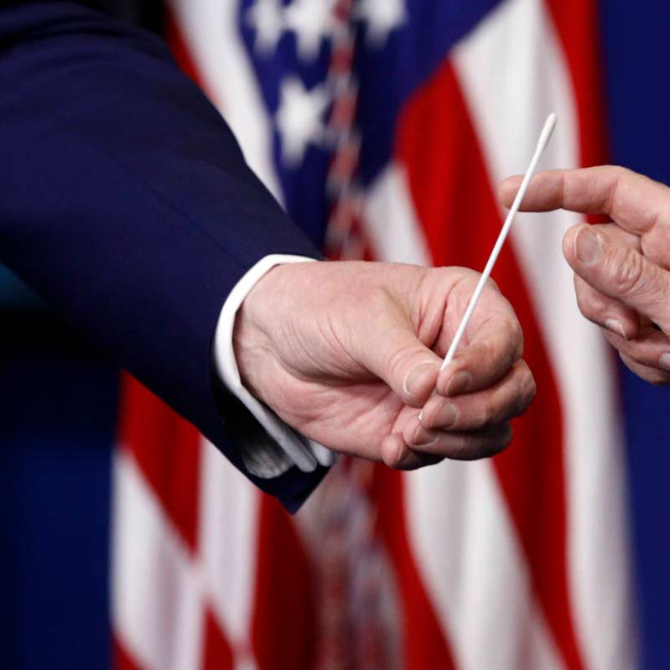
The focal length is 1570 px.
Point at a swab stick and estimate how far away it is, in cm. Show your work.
Pixel: (501, 239)
Opposite edges: (444, 368), (553, 113)
Size in pixels = sqrt((553 - 444)^2 + (368 - 113)^2) = 277 px
True size ≈ 12.2 cm
Depth = focal length * true size / size in pixels = 1570 * 12.2 / 277 = 69.1 cm
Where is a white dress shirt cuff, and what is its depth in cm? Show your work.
Pixel: (277, 430)
Opposite edges: (237, 283), (280, 474)
Size in pixels = sqrt((280 - 237)^2 + (474 - 283)^2) = 196 px
True size ≈ 9.7 cm
Depth = focal length * true size / size in pixels = 1570 * 9.7 / 196 = 77.7 cm
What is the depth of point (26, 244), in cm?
79.7
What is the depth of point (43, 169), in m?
0.796
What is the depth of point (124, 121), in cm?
81.0
